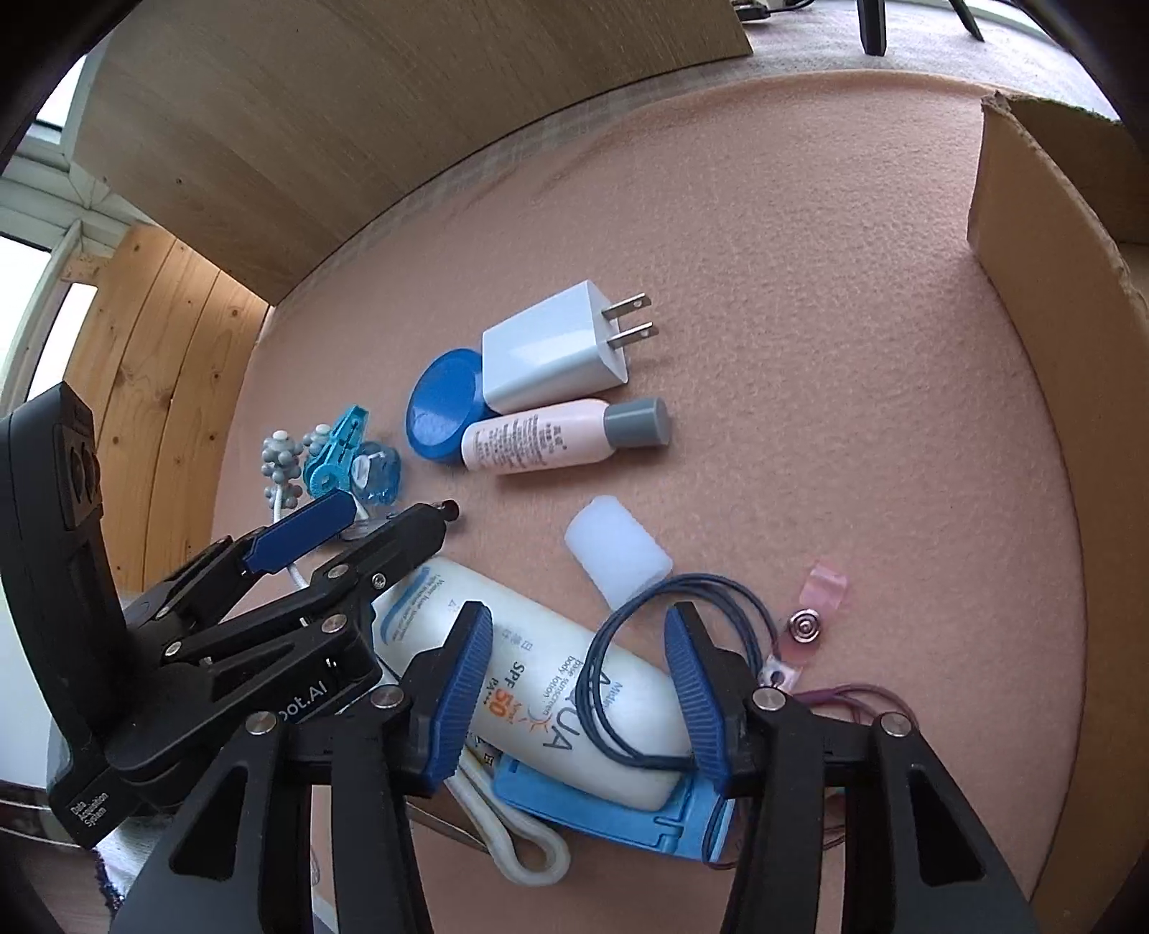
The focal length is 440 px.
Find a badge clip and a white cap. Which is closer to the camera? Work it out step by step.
Badge clip: pixel (805, 626), depth ~ 10.3 cm
White cap: pixel (618, 554), depth ~ 12.3 cm
Compare the depths: 10.3 < 12.3
Answer: badge clip
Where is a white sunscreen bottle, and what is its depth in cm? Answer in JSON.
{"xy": [540, 673], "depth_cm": 11.1}
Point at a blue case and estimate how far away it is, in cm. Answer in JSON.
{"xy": [611, 812], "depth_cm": 10.2}
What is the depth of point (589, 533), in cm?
12.7
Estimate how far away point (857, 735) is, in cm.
6.5
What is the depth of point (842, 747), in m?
0.063
